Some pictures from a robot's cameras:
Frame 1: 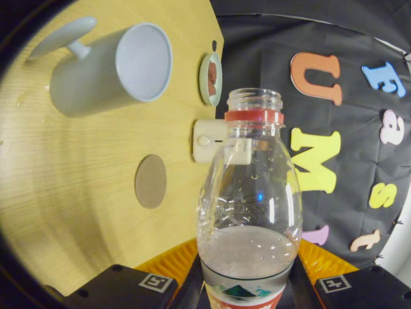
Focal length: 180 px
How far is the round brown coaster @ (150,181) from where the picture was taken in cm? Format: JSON {"value_cm": 34.0}
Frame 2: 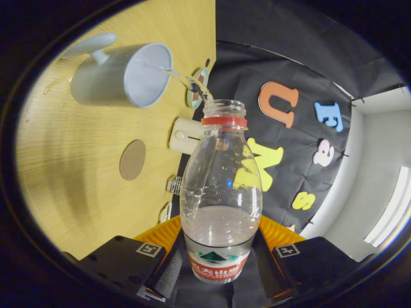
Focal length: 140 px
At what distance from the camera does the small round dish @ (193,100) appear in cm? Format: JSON {"value_cm": 54.8}
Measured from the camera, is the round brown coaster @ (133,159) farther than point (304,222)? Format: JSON {"value": false}
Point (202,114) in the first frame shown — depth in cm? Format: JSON {"value_cm": 59.1}
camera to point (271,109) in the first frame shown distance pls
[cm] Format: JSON {"value_cm": 8.6}
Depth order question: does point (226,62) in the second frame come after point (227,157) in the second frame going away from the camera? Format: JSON {"value": true}
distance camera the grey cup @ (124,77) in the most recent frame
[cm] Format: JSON {"value_cm": 8.9}
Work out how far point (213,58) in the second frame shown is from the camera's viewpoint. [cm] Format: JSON {"value_cm": 59.8}
